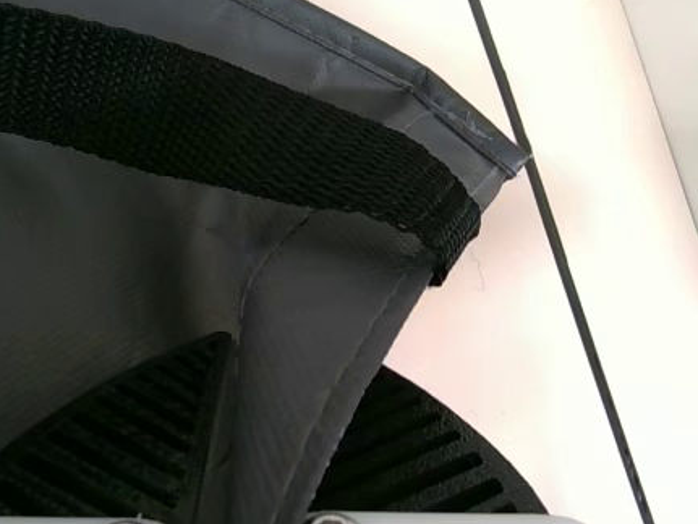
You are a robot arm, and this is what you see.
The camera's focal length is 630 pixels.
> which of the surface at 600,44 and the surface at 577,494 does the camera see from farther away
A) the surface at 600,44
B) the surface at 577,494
A) the surface at 600,44
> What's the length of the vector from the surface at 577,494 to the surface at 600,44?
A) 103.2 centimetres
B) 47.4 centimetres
B) 47.4 centimetres
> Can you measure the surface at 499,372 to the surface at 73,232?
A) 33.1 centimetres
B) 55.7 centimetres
A) 33.1 centimetres
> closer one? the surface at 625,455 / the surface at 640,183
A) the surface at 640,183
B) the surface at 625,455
B) the surface at 625,455
